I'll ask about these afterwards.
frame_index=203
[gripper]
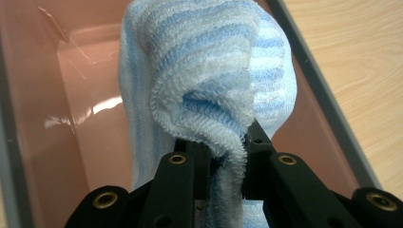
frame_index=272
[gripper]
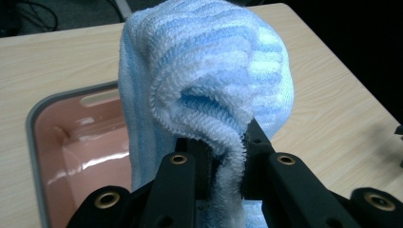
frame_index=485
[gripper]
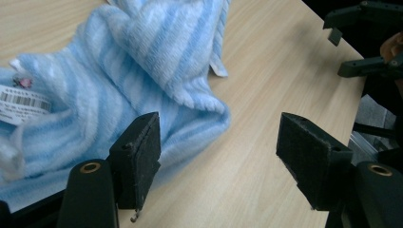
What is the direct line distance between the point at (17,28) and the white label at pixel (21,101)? approx. 84 mm
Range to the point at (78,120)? approx. 130 mm
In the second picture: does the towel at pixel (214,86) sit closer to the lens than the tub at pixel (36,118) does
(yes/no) yes
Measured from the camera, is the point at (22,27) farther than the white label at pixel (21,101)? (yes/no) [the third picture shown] yes
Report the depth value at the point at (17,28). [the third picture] approx. 172 mm
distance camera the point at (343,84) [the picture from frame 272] approx. 547 mm
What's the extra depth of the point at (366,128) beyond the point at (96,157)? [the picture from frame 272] approx. 174 mm
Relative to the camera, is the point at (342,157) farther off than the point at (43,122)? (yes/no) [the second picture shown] yes
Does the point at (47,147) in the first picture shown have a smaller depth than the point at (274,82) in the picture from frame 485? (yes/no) yes
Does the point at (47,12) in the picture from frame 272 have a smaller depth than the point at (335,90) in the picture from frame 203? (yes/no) no
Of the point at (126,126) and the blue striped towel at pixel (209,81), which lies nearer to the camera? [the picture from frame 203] the blue striped towel at pixel (209,81)
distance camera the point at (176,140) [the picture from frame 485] approx. 141 mm
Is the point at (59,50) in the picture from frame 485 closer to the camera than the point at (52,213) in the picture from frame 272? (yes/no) yes
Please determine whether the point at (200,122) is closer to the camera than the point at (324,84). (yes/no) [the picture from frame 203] yes
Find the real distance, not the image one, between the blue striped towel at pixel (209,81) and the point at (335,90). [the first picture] approx. 257 mm
